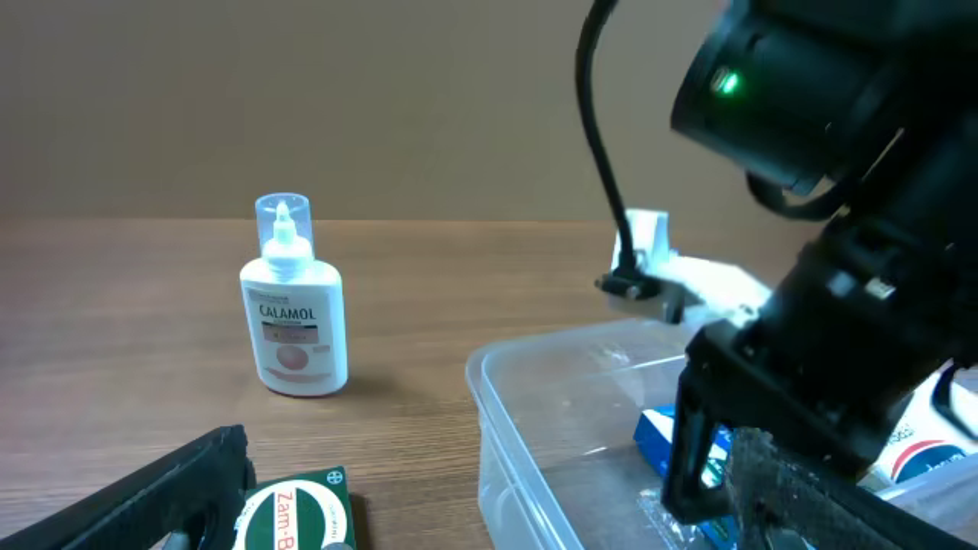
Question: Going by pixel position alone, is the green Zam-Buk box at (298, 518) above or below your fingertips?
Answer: below

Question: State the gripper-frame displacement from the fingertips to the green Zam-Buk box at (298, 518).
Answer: 0.091 m to the left; 0.136 m down; 0.090 m forward

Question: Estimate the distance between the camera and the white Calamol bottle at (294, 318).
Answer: ~0.306 m

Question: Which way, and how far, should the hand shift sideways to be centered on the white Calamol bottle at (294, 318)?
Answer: 0.121 m to the left

